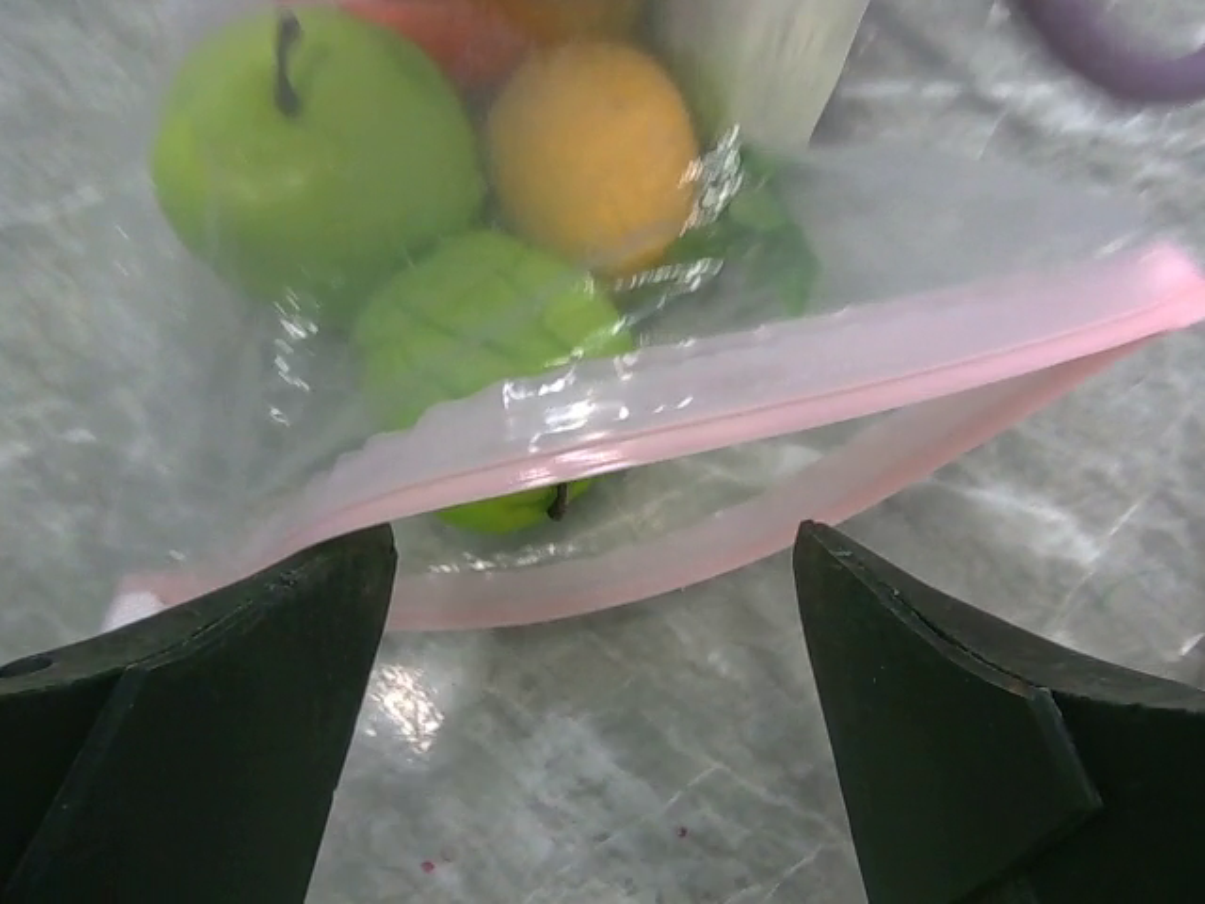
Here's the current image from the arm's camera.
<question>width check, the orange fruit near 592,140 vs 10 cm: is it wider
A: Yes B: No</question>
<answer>B</answer>
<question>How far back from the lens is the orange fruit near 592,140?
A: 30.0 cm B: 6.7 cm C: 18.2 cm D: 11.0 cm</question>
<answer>C</answer>
